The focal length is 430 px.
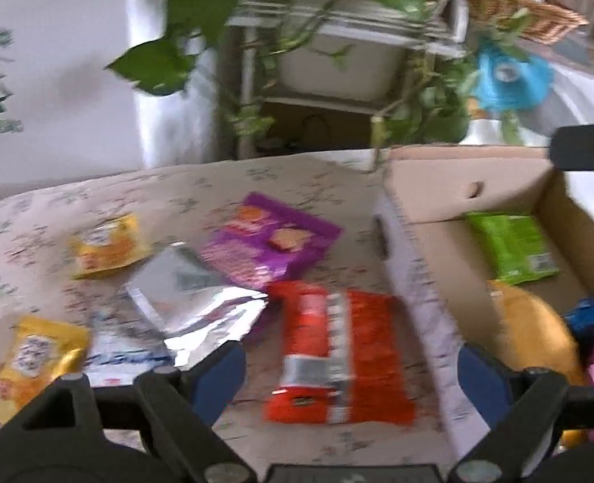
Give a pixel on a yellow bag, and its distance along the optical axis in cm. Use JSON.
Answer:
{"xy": [528, 332], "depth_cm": 22.6}

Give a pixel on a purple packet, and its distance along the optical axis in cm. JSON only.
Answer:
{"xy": [272, 243], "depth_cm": 31.5}

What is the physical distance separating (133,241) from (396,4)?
27.8 centimetres

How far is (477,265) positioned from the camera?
341 millimetres

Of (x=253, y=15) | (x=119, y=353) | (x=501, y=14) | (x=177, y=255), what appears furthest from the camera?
(x=501, y=14)

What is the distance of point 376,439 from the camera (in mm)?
244

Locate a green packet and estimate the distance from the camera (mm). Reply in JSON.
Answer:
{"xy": [510, 247], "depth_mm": 336}

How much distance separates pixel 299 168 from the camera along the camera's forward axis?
1.466 ft

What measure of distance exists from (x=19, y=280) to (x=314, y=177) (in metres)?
0.304

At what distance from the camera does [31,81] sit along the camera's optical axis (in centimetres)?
34.6

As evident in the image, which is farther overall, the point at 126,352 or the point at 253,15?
the point at 253,15

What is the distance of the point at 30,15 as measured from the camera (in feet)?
0.969

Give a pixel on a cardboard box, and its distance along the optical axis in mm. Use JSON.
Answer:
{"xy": [554, 200], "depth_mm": 363}

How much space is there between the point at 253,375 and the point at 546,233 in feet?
1.025

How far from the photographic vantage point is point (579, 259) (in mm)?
336

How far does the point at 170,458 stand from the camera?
69mm

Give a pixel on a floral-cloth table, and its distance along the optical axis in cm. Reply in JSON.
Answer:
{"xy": [301, 177], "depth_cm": 43.6}

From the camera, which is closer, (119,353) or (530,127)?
(119,353)

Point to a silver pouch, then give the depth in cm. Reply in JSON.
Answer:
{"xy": [191, 303], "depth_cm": 25.6}

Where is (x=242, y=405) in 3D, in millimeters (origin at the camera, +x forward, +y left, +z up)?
(255, 36, -103)

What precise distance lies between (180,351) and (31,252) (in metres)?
0.202

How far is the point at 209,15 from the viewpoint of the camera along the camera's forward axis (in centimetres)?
31.8

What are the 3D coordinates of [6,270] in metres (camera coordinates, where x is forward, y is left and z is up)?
(0.318, 0.262, -0.024)
